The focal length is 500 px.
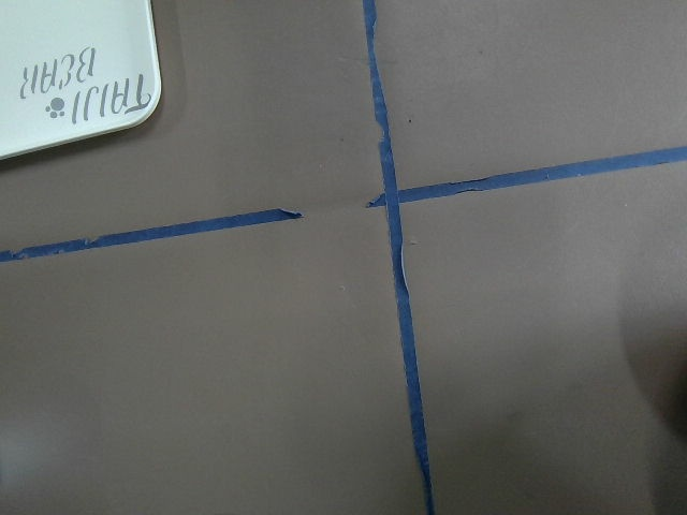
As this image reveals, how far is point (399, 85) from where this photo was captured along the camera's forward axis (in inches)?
15.36

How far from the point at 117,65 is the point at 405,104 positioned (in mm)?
258

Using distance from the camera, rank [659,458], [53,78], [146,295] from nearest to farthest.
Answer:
[659,458]
[146,295]
[53,78]

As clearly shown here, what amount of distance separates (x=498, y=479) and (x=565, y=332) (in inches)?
4.61

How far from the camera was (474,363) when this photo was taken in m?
0.367

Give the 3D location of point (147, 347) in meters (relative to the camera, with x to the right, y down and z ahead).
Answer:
(-0.167, 0.077, 0.420)

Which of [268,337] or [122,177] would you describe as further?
[122,177]

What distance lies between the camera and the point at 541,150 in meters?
0.367

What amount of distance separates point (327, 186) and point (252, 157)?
6.9 centimetres

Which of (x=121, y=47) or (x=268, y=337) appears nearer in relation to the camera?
(x=268, y=337)

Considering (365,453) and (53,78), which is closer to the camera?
(365,453)

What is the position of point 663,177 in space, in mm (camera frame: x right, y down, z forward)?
(225, -55, 349)

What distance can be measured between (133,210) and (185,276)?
0.247ft

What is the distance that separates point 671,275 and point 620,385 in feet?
0.278

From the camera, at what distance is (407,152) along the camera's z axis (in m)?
0.386

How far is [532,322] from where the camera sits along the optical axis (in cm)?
36.1

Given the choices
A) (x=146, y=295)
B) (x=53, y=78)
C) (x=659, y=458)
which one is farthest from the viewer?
(x=53, y=78)

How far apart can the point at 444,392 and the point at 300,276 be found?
0.467 ft

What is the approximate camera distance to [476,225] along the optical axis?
0.373m

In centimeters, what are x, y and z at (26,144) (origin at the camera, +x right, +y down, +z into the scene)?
(-29.0, -10.2, 45.0)

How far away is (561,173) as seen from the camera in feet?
1.191

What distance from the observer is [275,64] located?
0.412 metres

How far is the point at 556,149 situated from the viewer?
36.5cm
